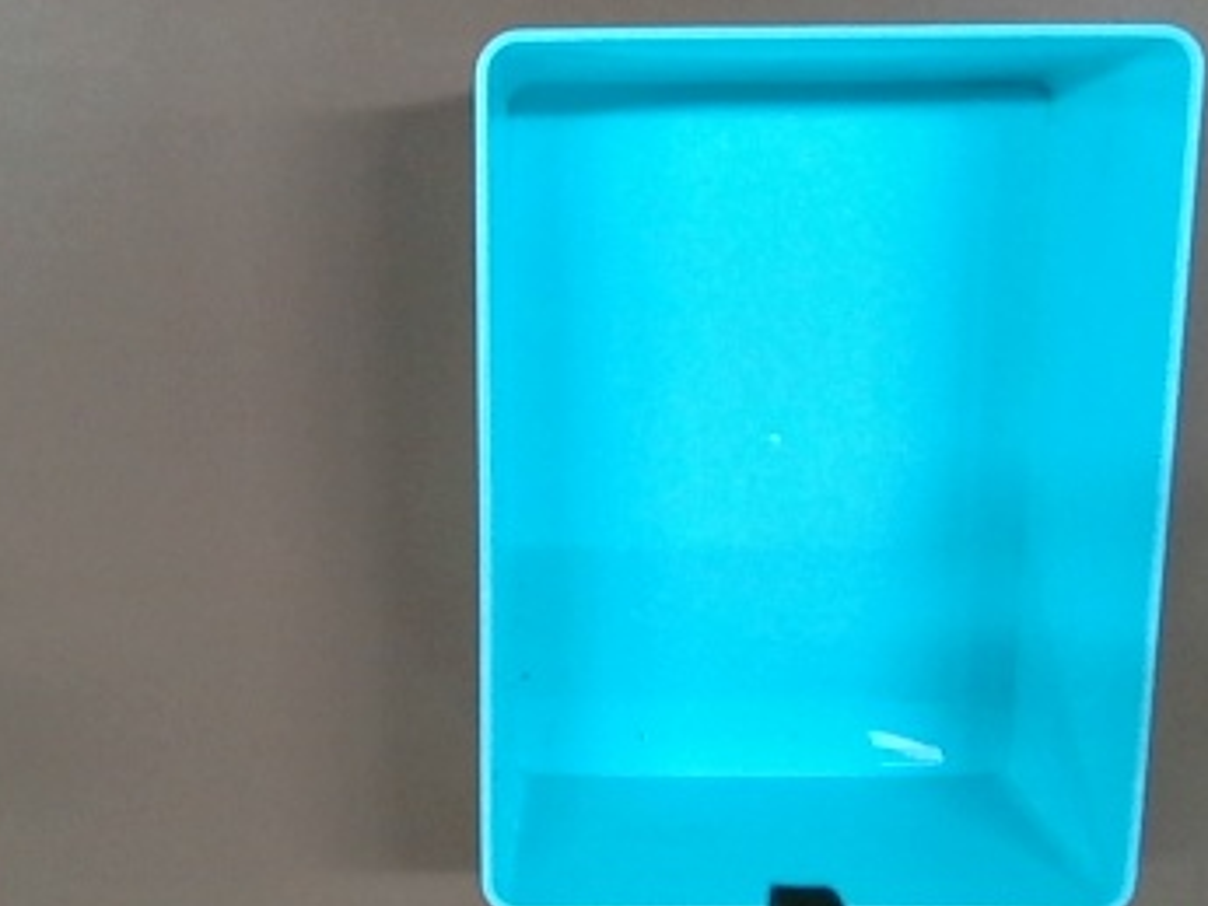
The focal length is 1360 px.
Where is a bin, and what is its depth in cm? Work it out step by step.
Position in the image: (814, 449)
Edges: (481, 472), (1174, 472)
Size in pixels = 1174 - 481 = 693 px
Real size ≈ 25.8 cm
Distance from the camera = focal length * real size / size in pixels = 1360 * 25.8 / 693 = 50.6 cm
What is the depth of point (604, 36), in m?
0.426
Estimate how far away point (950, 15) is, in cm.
53.5
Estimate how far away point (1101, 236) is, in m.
0.494
